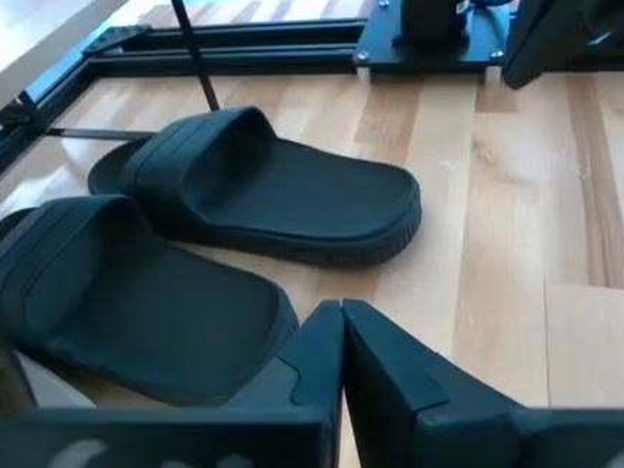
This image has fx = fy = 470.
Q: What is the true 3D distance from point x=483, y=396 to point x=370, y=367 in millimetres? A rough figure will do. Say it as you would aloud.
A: nineteen millimetres
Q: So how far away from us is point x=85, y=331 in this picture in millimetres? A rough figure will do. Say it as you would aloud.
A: two hundred forty-nine millimetres
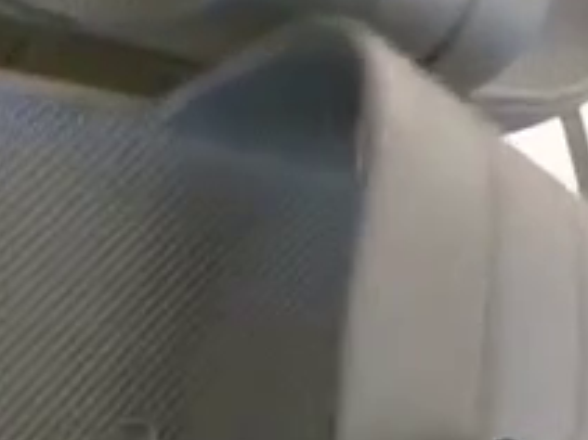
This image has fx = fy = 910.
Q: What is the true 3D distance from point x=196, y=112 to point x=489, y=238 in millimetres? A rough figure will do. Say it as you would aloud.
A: forty-six millimetres
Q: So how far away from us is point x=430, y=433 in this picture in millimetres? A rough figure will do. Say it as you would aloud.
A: one hundred millimetres
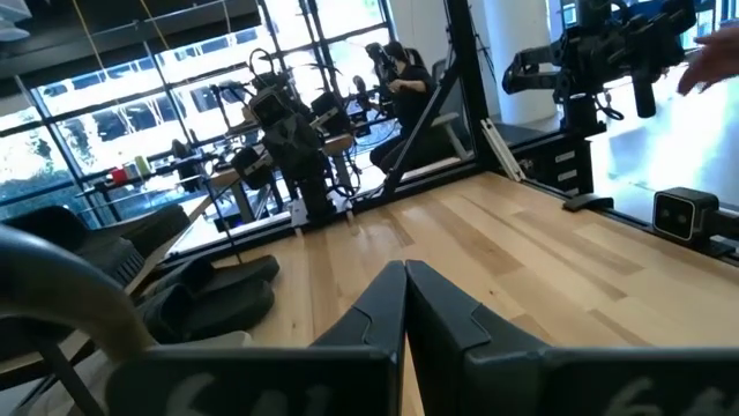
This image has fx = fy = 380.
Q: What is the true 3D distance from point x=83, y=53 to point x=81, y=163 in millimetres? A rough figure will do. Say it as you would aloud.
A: one thousand one hundred forty-seven millimetres
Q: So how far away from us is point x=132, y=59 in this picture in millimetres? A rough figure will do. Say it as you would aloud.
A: three thousand eight hundred sixty-two millimetres
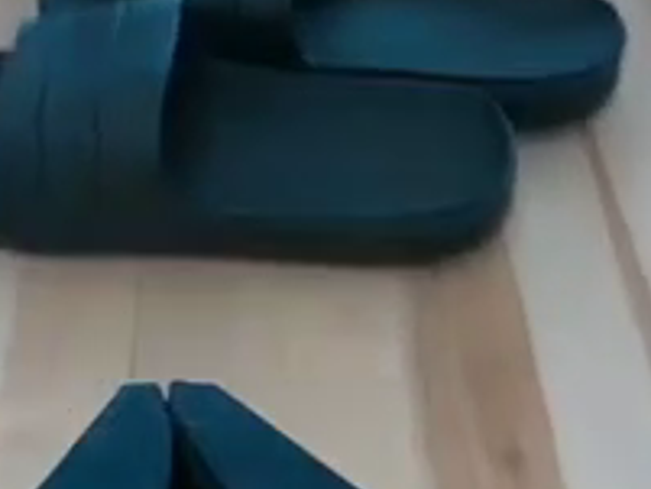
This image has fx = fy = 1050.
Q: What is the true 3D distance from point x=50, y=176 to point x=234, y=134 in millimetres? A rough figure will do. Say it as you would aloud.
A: seventy-five millimetres
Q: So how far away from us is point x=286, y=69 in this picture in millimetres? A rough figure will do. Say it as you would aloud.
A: four hundred thirty-four millimetres
